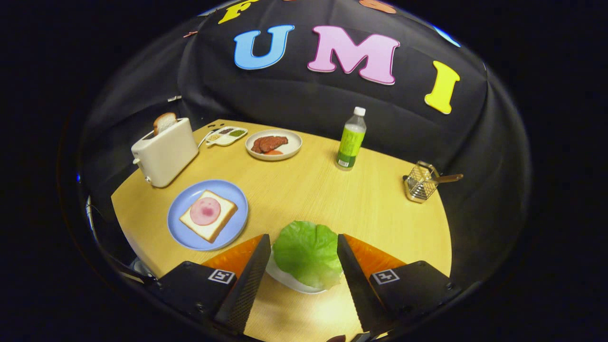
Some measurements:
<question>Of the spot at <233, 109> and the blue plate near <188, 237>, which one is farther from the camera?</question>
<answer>The spot at <233, 109> is farther.</answer>
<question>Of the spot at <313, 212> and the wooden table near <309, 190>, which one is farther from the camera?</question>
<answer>The wooden table near <309, 190> is farther.</answer>
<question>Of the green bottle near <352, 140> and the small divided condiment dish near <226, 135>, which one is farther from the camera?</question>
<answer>The small divided condiment dish is farther.</answer>
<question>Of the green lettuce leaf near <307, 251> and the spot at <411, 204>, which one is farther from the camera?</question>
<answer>The spot at <411, 204> is farther.</answer>
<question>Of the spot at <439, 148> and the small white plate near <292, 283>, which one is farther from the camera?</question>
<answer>The spot at <439, 148> is farther.</answer>
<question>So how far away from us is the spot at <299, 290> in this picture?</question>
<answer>0.193m, roughly.</answer>
